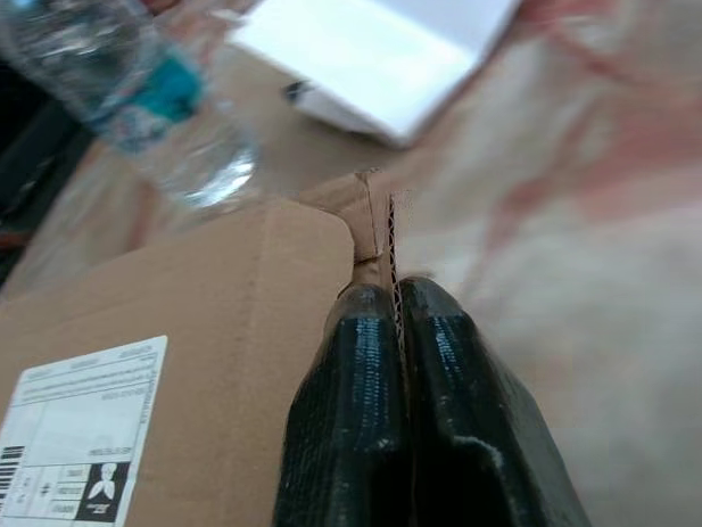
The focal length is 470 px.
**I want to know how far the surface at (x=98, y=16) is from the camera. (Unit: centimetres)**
18.1 centimetres

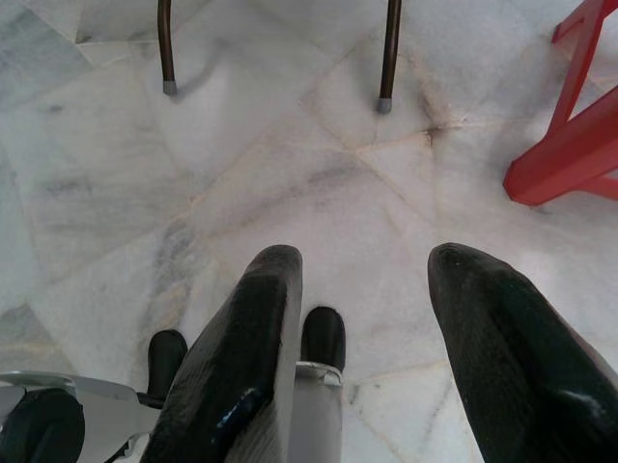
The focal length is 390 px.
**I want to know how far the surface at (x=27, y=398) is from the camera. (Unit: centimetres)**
29.9 centimetres

